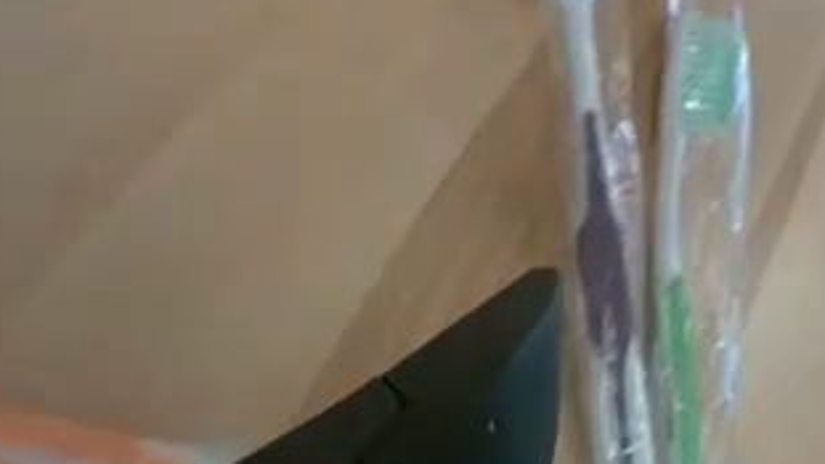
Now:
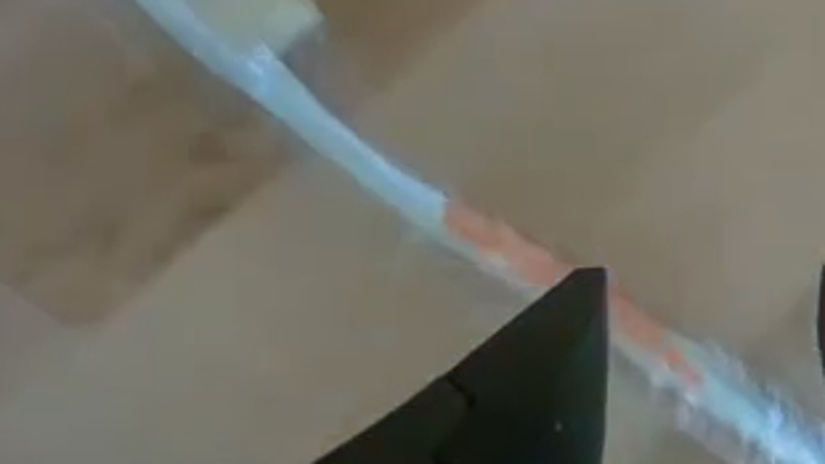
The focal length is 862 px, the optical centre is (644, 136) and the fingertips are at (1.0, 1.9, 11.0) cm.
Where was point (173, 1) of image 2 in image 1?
out of view
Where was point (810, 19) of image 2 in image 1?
[263, 26]
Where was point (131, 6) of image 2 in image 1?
out of view
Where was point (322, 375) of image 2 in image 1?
out of view
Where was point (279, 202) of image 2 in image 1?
out of view
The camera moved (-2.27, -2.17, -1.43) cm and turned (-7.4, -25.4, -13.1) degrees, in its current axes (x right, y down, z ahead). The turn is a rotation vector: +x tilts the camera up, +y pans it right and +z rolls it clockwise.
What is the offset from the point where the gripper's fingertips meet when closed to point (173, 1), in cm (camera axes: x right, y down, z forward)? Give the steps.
In image 1: out of view, so can't triangulate
Estimated depth ≈ 12.9 cm
Right of the camera = (x - centre x) · depth / focal length = (173 - 644) · 12.9 / 862 = -7.0 cm
Down from the camera = (y - centre y) · depth / focal length = (1 - 136) · 12.9 / 862 = -2.0 cm
From the fingertips = (right, down, depth) - fingertips = (-7.0, -2.0, 12.9) - (1.0, 1.9, 11.0) = (-8.0, -3.9, 1.9) cm
Between the fingers? no
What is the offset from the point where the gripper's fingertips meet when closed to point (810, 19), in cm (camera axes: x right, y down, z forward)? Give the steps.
In image 1: (263, 26)
Lens distortion: small
Corrected for the turn = (263, 26) rotated by (7.4, 25.4, 13.1) degrees = (705, -114)
Parallax in y = -114 - 19 = -133 px
Pixels from centre = -114 - 136 = -250 px
Depth = (focal length · move down - pixels from centre · move ahead) / parallax = (862 · (-2.17) - (-250) · (-1.43)) / (-133) = (-1870.54 - 357.5) / (-133) = -2228.04 / (-133) = 16.8 cm
Right of the camera = (x - centre x) · depth / focal length = (810 - 644) · 16.8 / 862 = 3.2 cm
Down from the camera = (y - centre y) · depth / focal length = (19 - 136) · 16.8 / 862 = -2.3 cm
From the fingertips = (right, down, depth) - fingertips = (3.2, -2.3, 16.8) - (1.0, 1.9, 11.0) = (2.2, -4.2, 5.8) cm
Between the fingers? no
